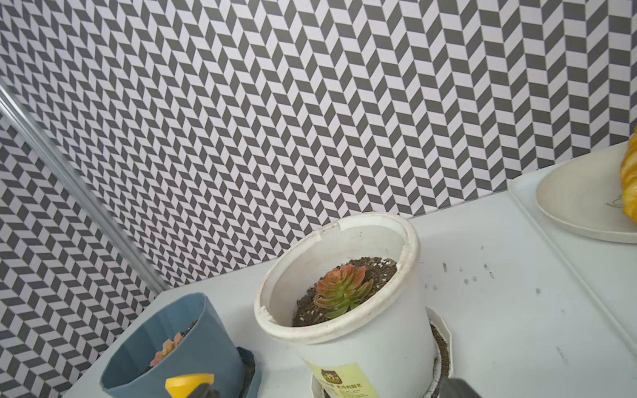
What is the distance between the camera and the white pot at [365, 358]? Give it in metres.
Answer:
0.221 m
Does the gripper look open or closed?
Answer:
The gripper looks open, with its dark tips spread apart at the bottom edge.
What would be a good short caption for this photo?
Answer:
Potted succulents by a patterned wall
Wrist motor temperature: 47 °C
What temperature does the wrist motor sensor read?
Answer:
The wrist motor sensor reads 47 °C.
How far do you reckon the white pot at [365, 358] is from the spot at pixel [621, 7]? Give it in metres.
Answer:
0.525 m
The red-green succulent at [344, 291] — depth? Give it in metres.
Answer:
0.279 m
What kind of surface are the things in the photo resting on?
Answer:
They are resting on a plain white surface with a few dark specks on it.
How far is the spot at pixel [502, 266] located from the red-green succulent at [344, 291]? Give it in metres.
Answer:
0.235 m
